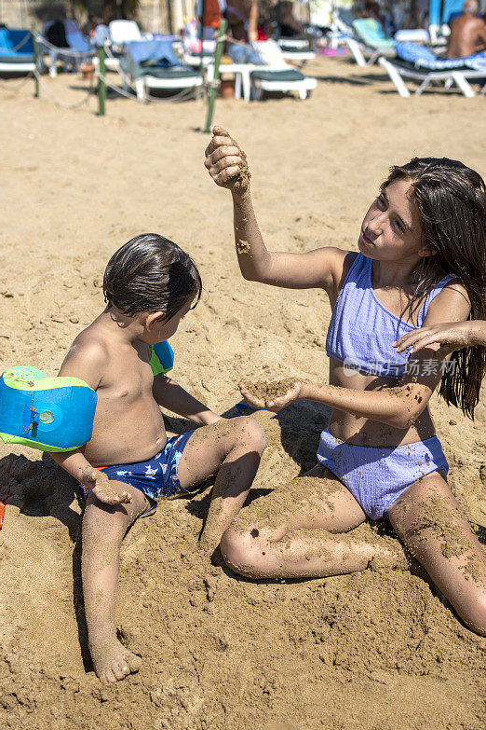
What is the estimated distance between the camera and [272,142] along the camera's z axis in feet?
24.3

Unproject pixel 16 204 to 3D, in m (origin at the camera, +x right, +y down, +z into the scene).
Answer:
(-1.79, -1.26, 5.20)

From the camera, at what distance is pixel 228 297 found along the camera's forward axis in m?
3.90

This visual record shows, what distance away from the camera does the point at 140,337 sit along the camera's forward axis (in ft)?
8.07

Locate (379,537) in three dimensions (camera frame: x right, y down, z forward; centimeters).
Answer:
(50, 63, 242)

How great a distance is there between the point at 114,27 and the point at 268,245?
33.5 ft

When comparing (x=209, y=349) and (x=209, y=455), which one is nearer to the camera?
(x=209, y=455)

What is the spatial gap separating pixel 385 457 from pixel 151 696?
1.12m

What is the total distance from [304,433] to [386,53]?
48.9 feet

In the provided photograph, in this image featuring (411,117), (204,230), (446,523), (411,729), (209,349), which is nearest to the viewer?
(411,729)

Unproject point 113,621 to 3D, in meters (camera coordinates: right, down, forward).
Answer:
(-0.41, 0.82, 2.10)

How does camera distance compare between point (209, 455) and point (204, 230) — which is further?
point (204, 230)

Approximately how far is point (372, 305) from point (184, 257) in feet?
2.36

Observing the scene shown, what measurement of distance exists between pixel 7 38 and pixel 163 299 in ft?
41.5

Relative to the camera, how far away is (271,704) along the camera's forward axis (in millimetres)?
1943

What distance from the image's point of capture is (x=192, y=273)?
2.46 metres

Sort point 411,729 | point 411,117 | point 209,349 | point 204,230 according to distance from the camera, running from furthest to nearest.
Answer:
1. point 411,117
2. point 204,230
3. point 209,349
4. point 411,729

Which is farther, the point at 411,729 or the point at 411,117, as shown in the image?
the point at 411,117

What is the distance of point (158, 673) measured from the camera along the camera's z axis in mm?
2017

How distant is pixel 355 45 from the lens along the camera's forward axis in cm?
1468

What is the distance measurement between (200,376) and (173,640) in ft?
5.00

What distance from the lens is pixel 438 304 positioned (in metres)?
2.33

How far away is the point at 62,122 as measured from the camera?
8244 mm
